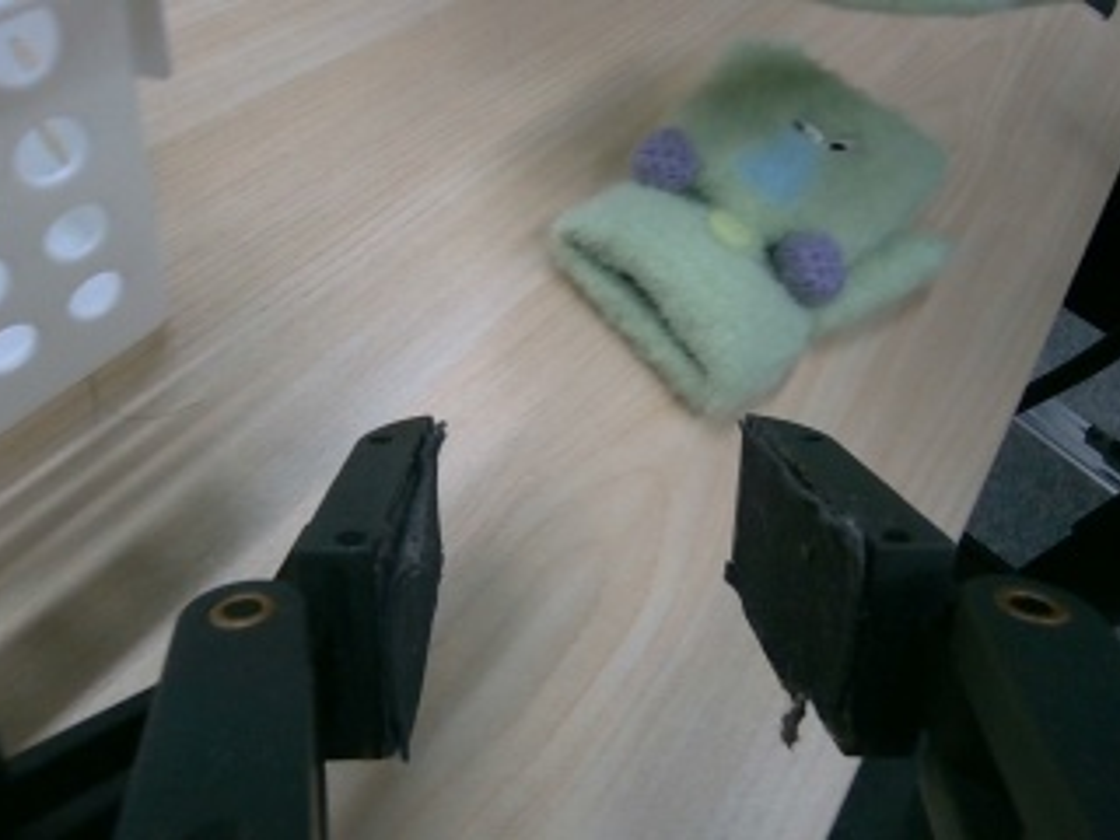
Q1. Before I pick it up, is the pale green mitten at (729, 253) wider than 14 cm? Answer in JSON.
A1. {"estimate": false}

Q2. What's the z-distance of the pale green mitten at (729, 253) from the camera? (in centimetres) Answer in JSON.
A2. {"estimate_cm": 16.6}

